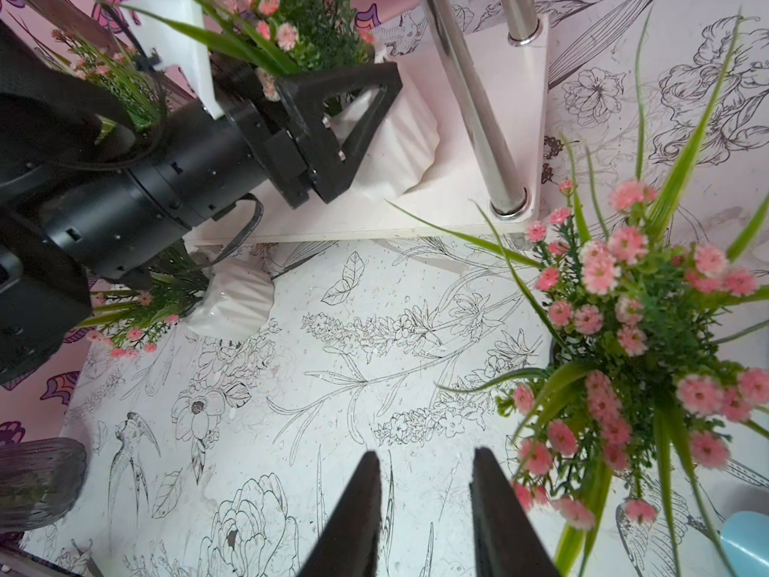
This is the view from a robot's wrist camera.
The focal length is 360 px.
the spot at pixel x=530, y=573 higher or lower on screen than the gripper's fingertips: lower
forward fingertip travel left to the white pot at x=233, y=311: 28 cm
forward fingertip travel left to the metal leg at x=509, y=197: 18 cm
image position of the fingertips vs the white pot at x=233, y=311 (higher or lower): lower
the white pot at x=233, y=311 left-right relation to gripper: left
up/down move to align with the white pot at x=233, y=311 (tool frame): 14 cm down
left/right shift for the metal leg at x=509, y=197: 6 cm right
